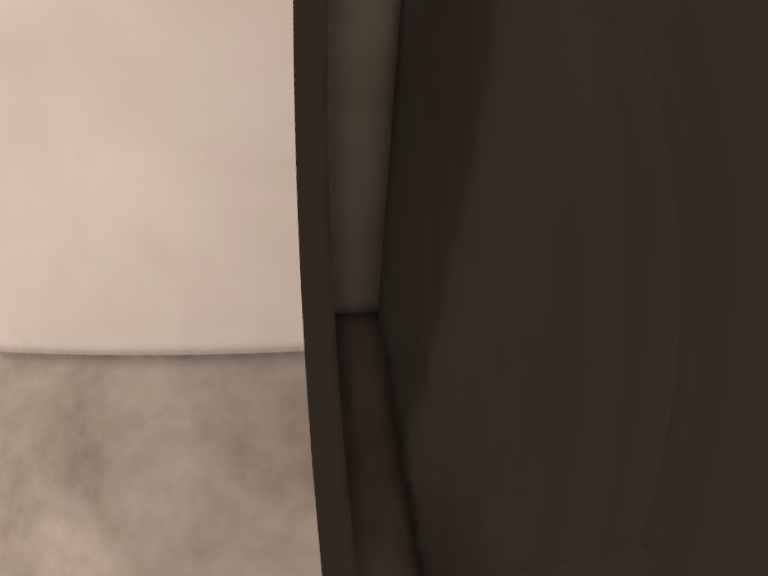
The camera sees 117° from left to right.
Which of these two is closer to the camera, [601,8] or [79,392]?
[601,8]

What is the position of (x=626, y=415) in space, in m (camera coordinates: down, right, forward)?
(0.046, 0.087, 0.110)

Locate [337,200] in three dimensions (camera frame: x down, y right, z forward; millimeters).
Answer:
(-153, -81, 645)

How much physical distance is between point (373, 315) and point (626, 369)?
2.480 feet

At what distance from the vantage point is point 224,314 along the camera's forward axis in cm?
66.8

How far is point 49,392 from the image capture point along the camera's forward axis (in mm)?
615

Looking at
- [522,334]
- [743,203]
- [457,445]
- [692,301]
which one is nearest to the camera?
[743,203]

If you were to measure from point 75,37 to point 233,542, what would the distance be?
0.772 metres

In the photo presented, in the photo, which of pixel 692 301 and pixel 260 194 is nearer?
pixel 692 301

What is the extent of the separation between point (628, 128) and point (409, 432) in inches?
20.39

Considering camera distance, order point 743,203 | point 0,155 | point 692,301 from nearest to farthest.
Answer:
point 743,203 < point 692,301 < point 0,155

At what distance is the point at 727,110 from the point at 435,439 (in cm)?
39.0

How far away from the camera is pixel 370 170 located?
24.05 inches

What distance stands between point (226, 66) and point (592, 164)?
1.383 ft

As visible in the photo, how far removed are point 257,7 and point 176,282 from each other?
0.465 m

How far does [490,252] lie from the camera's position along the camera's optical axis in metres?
0.231

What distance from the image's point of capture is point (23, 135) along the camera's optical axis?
13.46 inches

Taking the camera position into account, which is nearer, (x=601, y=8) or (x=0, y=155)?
(x=601, y=8)

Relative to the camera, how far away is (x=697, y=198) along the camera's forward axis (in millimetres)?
78

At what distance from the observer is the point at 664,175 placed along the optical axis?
89 mm

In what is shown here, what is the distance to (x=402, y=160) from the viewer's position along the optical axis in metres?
0.490

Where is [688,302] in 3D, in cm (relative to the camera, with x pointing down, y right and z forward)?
(0.4, 8.8, 8.4)

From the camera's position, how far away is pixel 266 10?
1.080 ft
